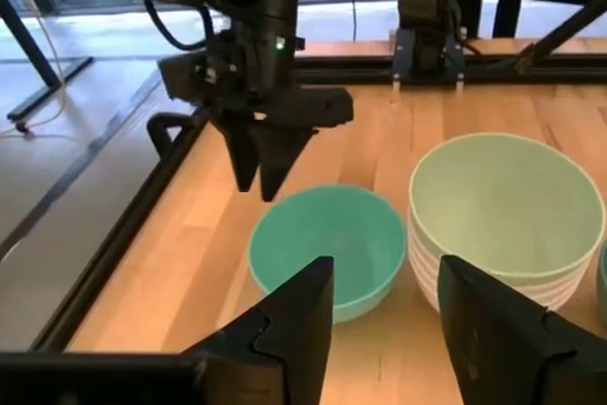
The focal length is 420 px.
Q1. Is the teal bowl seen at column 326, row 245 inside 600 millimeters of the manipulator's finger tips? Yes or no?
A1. yes

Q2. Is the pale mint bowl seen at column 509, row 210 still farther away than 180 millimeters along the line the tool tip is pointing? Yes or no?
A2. yes

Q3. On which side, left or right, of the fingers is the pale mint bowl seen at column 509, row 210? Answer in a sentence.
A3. For alignment with the pale mint bowl seen at column 509, row 210, the direction of travel is right.

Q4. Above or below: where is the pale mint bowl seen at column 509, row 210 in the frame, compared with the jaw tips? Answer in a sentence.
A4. In the frame, the pale mint bowl seen at column 509, row 210 is above the jaw tips.

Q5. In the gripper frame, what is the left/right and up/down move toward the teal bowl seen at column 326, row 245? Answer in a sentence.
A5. The alignment correction needed for the teal bowl seen at column 326, row 245 in the gripper frame is 36 millimeters left and 137 millimeters down.

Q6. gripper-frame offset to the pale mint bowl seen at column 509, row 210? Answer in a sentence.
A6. The TCP reaches the pale mint bowl seen at column 509, row 210 after a tool-frame translation of 144 millimeters right, 91 millimeters down and 283 millimeters forward.

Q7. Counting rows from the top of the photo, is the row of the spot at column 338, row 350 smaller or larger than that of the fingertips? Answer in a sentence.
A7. The row number is larger for the spot at column 338, row 350.

